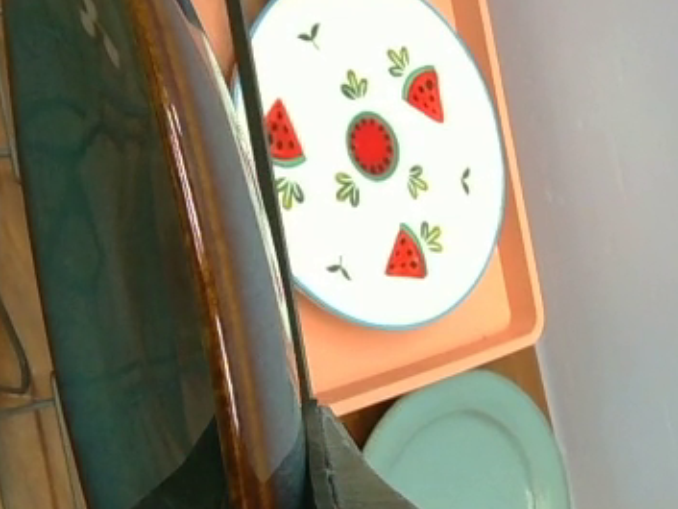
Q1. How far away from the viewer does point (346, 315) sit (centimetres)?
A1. about 40 cm

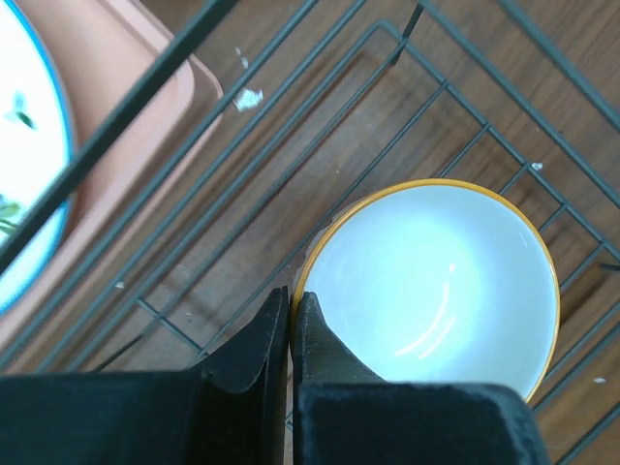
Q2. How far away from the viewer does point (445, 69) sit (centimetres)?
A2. about 21 cm

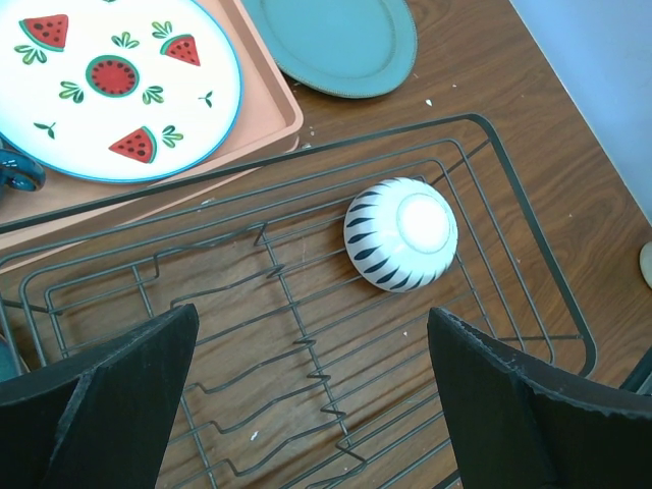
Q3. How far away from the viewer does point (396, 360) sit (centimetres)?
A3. about 39 cm

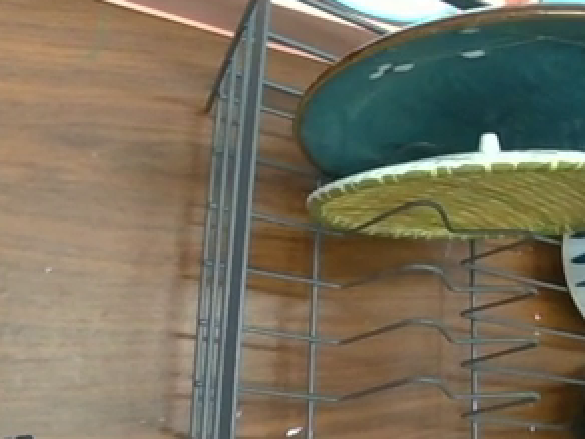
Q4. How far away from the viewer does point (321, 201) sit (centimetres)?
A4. about 36 cm

